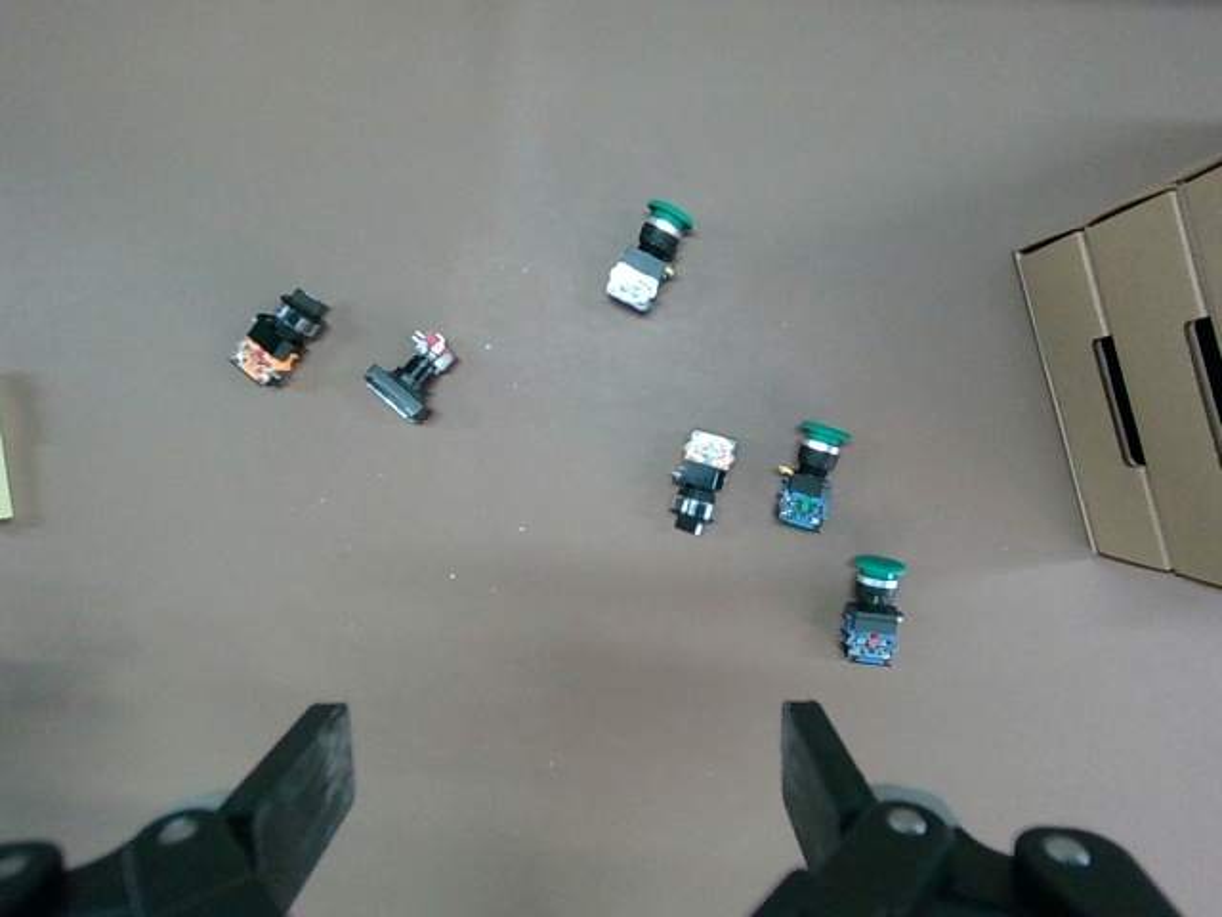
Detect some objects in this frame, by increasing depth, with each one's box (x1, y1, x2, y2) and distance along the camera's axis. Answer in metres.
- brown cardboard box: [1016, 166, 1222, 585]; 0.449 m
- toy car: [842, 556, 907, 667]; 0.539 m
- light green object: [802, 420, 852, 447]; 0.540 m
- light green object: [647, 199, 693, 231]; 0.540 m
- toy car: [605, 199, 693, 313]; 0.541 m
- toy car: [775, 420, 850, 531]; 0.542 m
- light green object: [853, 554, 907, 581]; 0.542 m
- toy car: [672, 428, 737, 535]; 0.549 m
- toy car: [365, 331, 456, 424]; 0.552 m
- toy car: [229, 288, 328, 386]; 0.557 m

